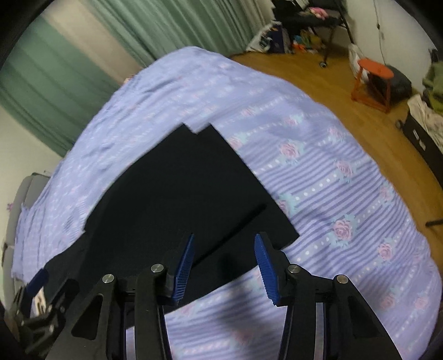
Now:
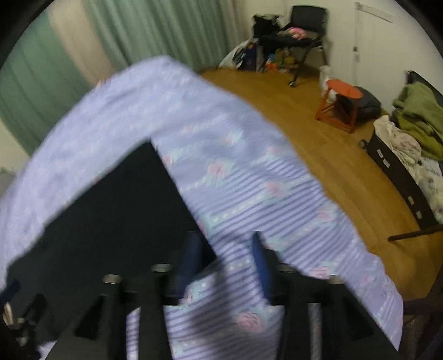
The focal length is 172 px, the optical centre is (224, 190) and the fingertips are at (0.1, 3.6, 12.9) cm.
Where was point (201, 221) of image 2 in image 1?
[281, 201]
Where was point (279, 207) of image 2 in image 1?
[351, 186]
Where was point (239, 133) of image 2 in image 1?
[299, 114]
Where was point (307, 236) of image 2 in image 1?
[374, 213]
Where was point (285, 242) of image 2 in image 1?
[359, 220]
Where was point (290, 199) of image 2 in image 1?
[358, 178]
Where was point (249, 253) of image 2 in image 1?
[330, 230]
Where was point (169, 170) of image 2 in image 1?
[239, 153]
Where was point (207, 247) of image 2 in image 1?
[289, 227]
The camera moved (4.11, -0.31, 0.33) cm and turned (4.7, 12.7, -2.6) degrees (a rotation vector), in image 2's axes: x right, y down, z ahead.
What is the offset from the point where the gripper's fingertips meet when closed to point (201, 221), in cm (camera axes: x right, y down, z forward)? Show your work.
Same point in image 1: (281, 201)
Lens distortion: too large to triangulate
Depth: about 16.2 cm
Right of the camera = (x - centre x) * depth / focal length = (201 - 224) * 16.2 / 172 = -2.2 cm
Down from the camera = (y - centre y) * depth / focal length = (221 - 190) * 16.2 / 172 = 2.9 cm
Offset = (right, down, depth) - fingertips = (-2.2, 2.9, 16.2) - (0.1, 3.6, 12.9) = (-2.3, -0.7, 3.3) cm
Between the fingers? no
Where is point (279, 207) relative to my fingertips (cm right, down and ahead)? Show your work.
Same point in image 1: (351, 186)
Lens distortion: too large to triangulate
Depth: about 16.3 cm
Right of the camera: about 5.4 cm
Down from the camera: about 1.7 cm
Offset = (right, down, depth) - fingertips = (5.4, 1.7, 16.3) - (0.1, 3.6, 12.9) = (5.3, -1.9, 3.4) cm
Between the fingers? no
